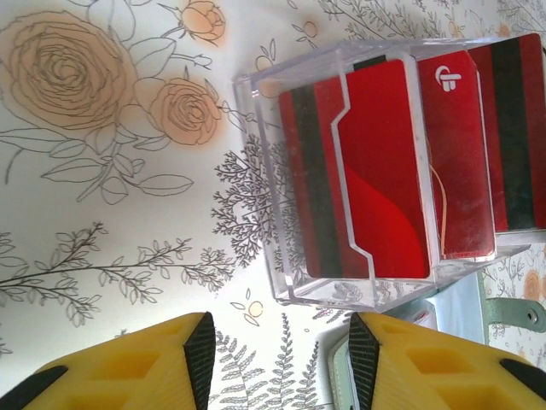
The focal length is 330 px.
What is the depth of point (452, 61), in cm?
13.4
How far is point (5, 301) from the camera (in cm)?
10.2
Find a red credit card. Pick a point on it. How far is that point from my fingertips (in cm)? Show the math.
Where the fingertips would meet: pixel (282, 327), depth ~ 9.4 cm
Red credit card: pixel (450, 83), depth ~ 13.6 cm
Ahead = object depth - fingertip depth = 13.6 - 9.4 = 4.2 cm
Right of the fingertips ~ 7.0 cm
Down from the fingertips ~ -8.5 cm
Distance = sqrt(ahead**2 + right**2 + down**2) = sqrt(4.2**2 + 7.0**2 + (-8.5)**2) = 11.8 cm
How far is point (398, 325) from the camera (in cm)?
7.9
